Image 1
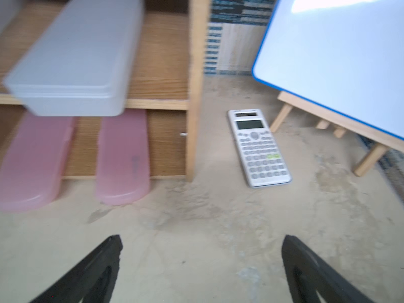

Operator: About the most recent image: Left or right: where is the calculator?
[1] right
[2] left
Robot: [1]
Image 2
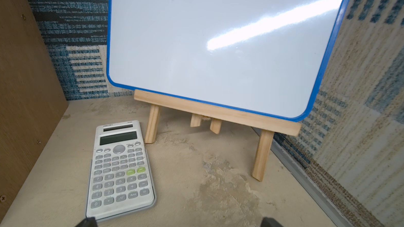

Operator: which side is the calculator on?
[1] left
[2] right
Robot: [1]
